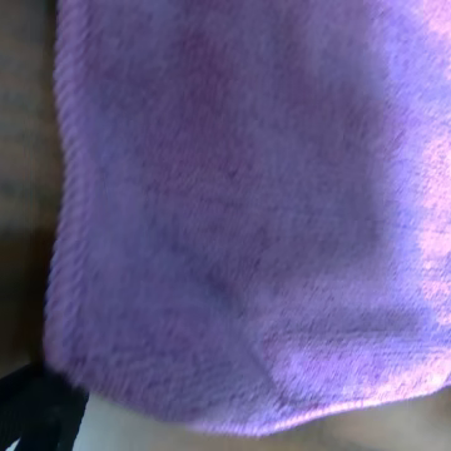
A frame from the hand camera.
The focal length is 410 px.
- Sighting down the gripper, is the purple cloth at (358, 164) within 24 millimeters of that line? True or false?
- False.
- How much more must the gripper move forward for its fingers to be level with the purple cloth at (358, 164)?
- 52 millimeters.
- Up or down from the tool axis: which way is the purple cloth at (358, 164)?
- Up.
